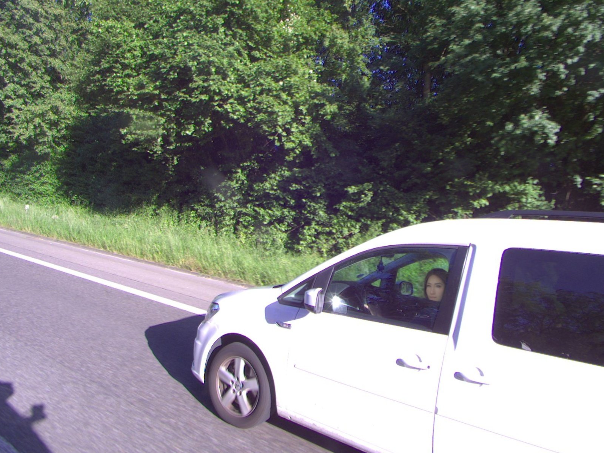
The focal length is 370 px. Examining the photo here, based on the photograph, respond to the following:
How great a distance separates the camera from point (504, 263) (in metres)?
2.11

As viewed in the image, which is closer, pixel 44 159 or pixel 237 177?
pixel 237 177

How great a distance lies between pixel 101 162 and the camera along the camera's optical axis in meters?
20.7

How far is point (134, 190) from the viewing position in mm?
18827

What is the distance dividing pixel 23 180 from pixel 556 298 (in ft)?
100

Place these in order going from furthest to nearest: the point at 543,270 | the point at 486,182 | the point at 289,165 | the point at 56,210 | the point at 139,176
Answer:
the point at 56,210, the point at 139,176, the point at 289,165, the point at 486,182, the point at 543,270

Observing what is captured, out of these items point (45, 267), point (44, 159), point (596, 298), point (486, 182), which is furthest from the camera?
point (44, 159)

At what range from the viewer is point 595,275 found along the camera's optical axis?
1897mm

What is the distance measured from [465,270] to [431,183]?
950 cm

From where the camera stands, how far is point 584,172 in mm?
9920

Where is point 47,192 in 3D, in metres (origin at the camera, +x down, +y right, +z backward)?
(-2.04, -16.00, -23.67)

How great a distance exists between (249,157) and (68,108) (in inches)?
585

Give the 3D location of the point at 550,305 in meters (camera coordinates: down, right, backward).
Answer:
(0.42, 1.38, -2.05)

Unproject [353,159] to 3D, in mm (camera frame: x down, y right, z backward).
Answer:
(-2356, 1867, -13644)

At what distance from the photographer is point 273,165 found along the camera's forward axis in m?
14.5

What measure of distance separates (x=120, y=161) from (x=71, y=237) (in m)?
6.42

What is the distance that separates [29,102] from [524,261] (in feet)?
92.8

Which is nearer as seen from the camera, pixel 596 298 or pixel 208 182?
pixel 596 298

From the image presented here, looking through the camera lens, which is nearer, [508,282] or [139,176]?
[508,282]

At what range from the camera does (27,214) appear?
18.3m

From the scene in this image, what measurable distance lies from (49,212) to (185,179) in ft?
27.2

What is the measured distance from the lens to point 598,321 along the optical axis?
1805 millimetres

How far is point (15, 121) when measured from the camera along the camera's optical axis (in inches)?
886
